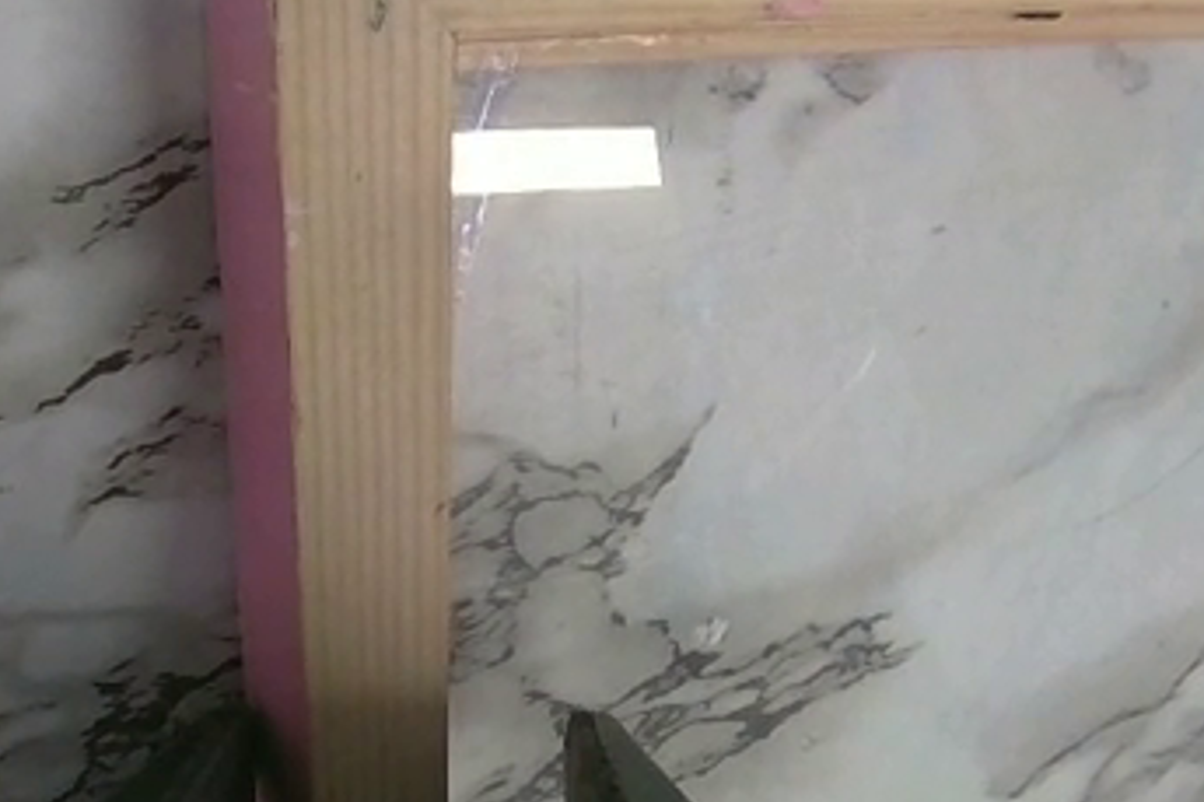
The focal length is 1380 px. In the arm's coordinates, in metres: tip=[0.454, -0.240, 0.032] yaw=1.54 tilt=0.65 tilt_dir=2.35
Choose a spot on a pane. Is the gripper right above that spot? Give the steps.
Pane: pixel (1037, 471)
Where the gripper would land: (407, 740)
Offset right in the image ≈ 0.104 m
Offset up in the image ≈ 0.010 m
Image right, in the arm's axes = (cos(yaw), sin(yaw)) = (cos(1.54), sin(1.54)) = (0.031, 1.000)
Image up, in the arm's axes = (-sin(yaw), cos(yaw)) = (-1.000, 0.031)
Move = offset right × image right + offset up × image up = 0.104 × (0.031, 1.000) + 0.010 × (-1.000, 0.031) = (-0.007, 0.104) m
New position = tip + move = (0.454, -0.240) + (-0.007, 0.104) = (0.447, -0.136) m
Distance to move = √((-0.007)² + 0.104²) = 0.104 m
Lined up (within 0.02 m)? 0.104 ≥ 0.02, so no
